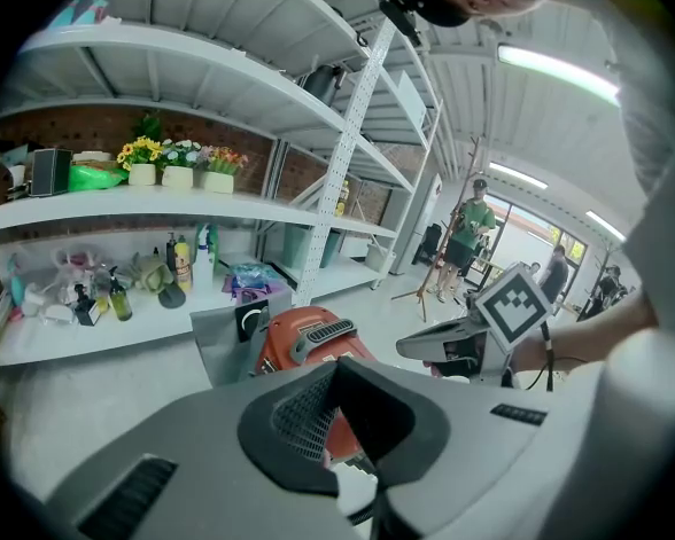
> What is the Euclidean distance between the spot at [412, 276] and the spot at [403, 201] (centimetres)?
123.1 centimetres
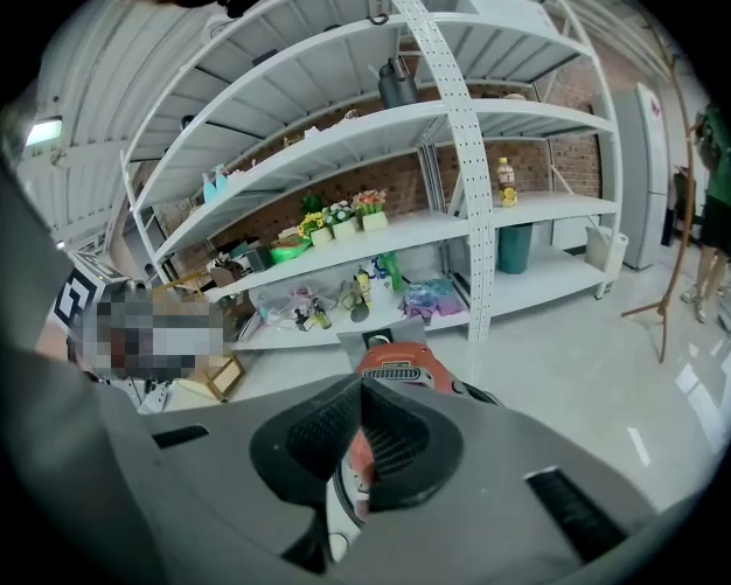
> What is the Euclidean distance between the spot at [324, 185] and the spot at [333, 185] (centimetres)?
6.9 centimetres
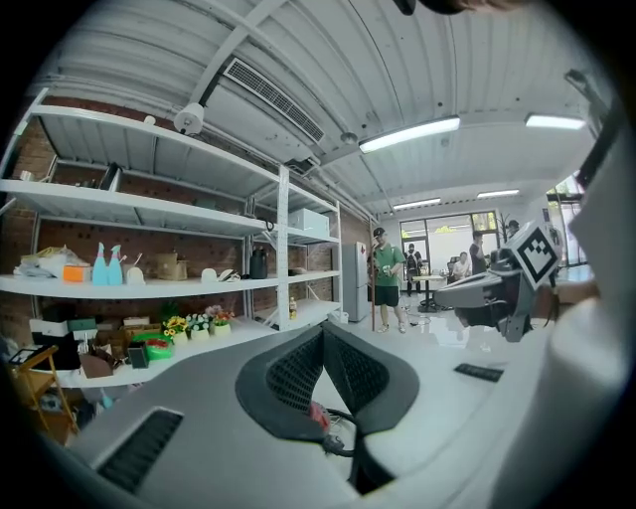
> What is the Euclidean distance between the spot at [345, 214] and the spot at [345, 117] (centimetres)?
247.8 centimetres
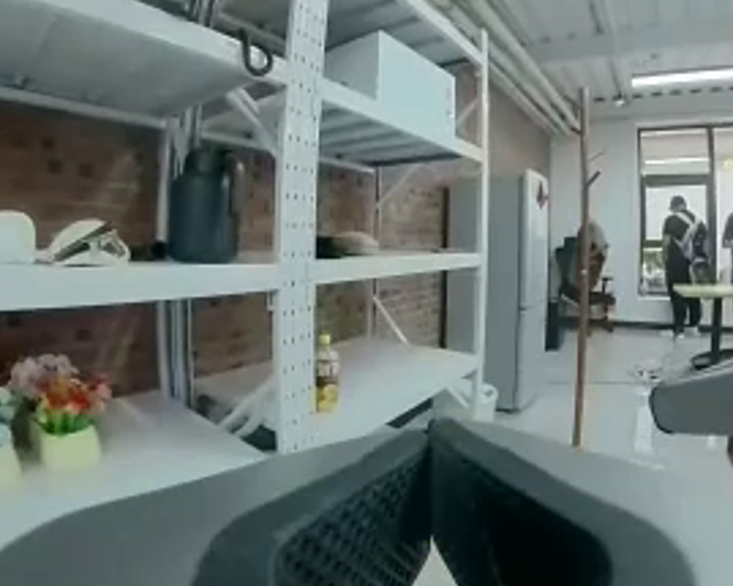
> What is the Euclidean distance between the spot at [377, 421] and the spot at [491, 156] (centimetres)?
280.6 centimetres
